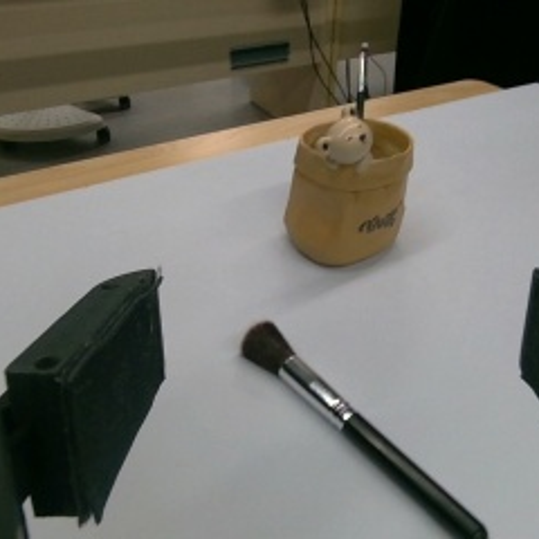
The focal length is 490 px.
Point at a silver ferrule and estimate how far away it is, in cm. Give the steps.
Pixel: (299, 376)
Endpoints: (285, 363), (347, 418)
Span in the image = √((347 − 285)² + (418 − 363)²) = 83 px
Real span ≈ 4.3 cm
Distance from the camera = focal length × real span / span in the image = 490 × 4.3 / 83 = 25.4 cm
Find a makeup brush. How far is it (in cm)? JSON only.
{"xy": [266, 351], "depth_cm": 26.1}
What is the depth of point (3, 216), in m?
0.376
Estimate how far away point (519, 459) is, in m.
0.228
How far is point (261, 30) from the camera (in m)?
1.524
